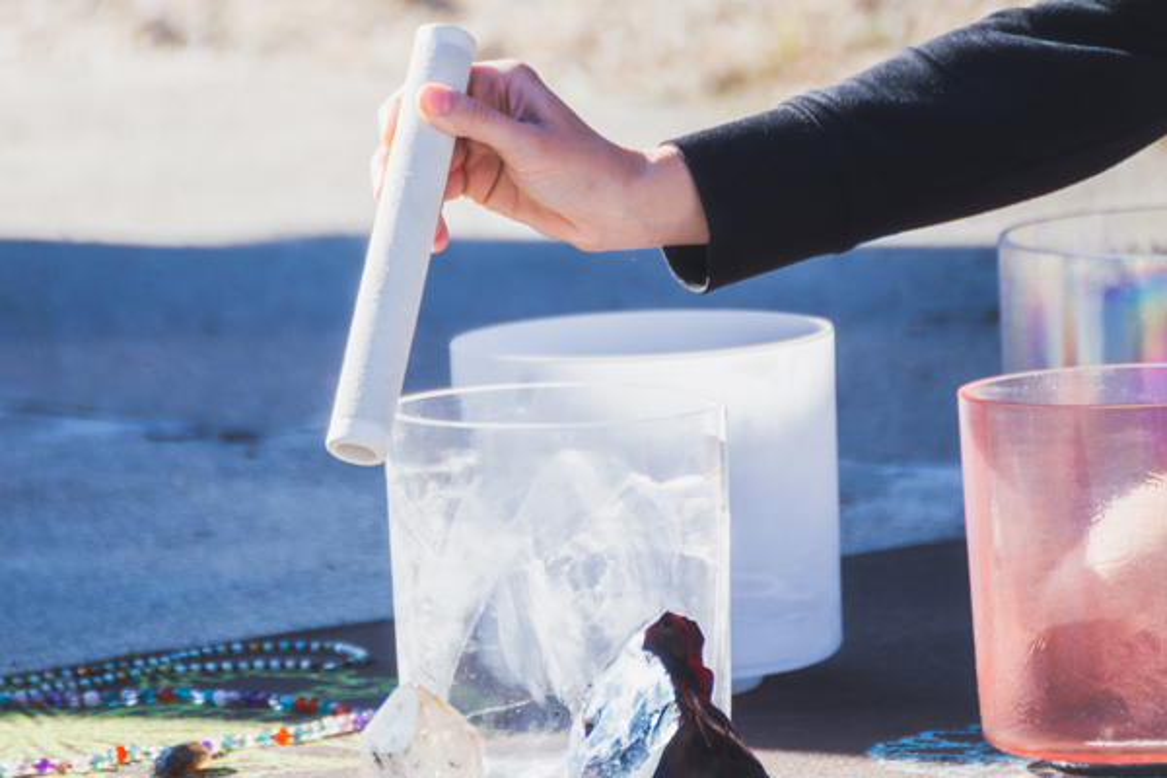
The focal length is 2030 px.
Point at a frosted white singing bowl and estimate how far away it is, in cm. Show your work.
Location: (757, 448)
Endpoints: (609, 316), (839, 642)
Size in pixels = √((839 - 609)² + (642 - 316)²) = 399 px
Actual size ≈ 25.2 cm
Depth = focal length × actual size / size in pixels = 2030 × 25.2 / 399 = 128.2 cm
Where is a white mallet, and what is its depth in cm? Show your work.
Location: (397, 255)
Endpoints: (354, 461), (448, 26)
Size in pixels = √((448 - 354)² + (461 - 26)²) = 445 px
Actual size ≈ 21.9 cm
Depth = focal length × actual size / size in pixels = 2030 × 21.9 / 445 = 99.9 cm
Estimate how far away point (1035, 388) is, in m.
1.104
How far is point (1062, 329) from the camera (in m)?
1.415
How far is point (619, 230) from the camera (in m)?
1.195
